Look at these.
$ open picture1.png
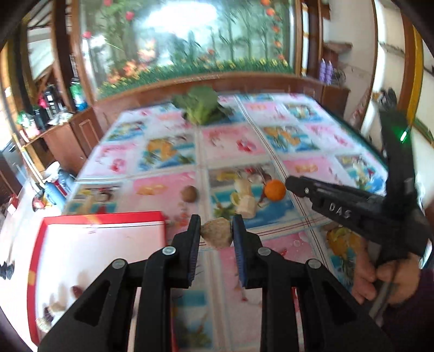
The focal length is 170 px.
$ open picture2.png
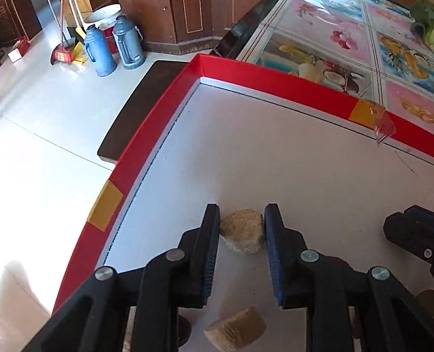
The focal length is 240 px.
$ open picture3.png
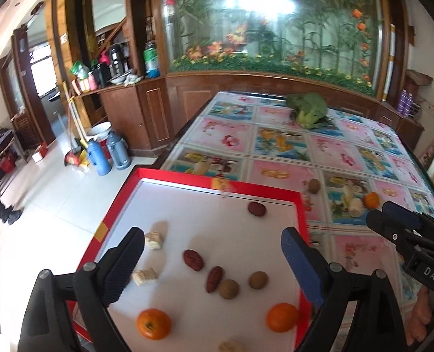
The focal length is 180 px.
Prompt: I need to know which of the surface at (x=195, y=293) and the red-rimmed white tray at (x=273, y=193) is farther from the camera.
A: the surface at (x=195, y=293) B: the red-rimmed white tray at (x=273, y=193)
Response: B: the red-rimmed white tray at (x=273, y=193)

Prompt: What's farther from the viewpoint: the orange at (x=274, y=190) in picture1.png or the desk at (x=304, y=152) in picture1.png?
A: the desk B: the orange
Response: A: the desk

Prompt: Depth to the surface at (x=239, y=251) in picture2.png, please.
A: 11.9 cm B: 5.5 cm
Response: A: 11.9 cm

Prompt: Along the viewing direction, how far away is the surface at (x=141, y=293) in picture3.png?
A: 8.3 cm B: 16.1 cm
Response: B: 16.1 cm

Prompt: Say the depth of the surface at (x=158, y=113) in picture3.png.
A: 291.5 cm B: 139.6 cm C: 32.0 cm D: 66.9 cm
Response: B: 139.6 cm

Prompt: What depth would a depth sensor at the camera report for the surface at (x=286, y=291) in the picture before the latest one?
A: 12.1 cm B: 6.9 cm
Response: B: 6.9 cm

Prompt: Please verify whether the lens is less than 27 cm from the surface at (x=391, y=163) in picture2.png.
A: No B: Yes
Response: B: Yes

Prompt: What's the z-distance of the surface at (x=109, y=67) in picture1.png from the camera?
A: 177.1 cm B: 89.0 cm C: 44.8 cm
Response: B: 89.0 cm

